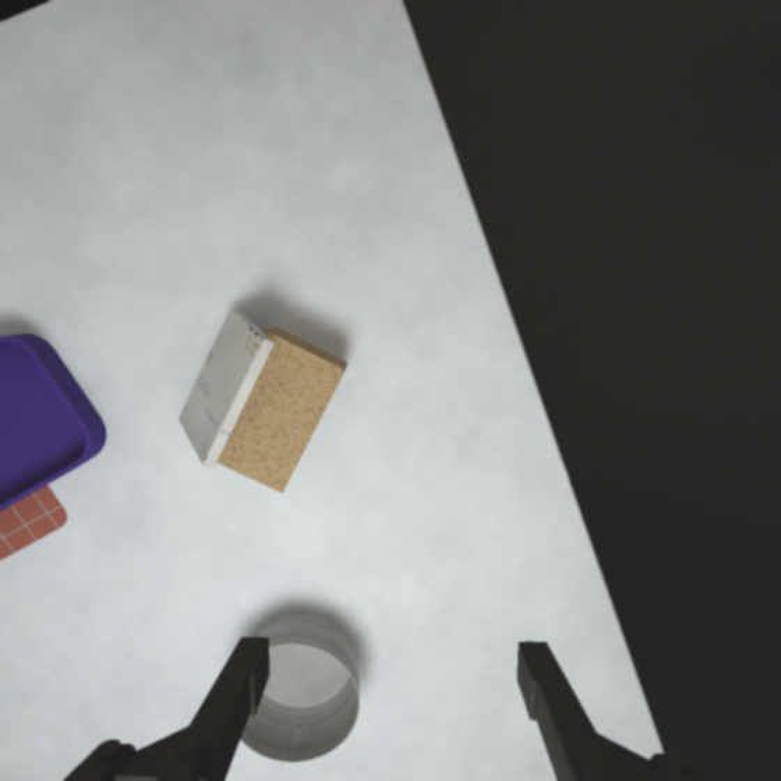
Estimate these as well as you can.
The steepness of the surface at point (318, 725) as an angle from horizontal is 81 degrees.
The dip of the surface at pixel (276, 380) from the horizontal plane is 0 degrees.
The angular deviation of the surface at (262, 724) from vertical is 7 degrees.
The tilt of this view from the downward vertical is 10 degrees.
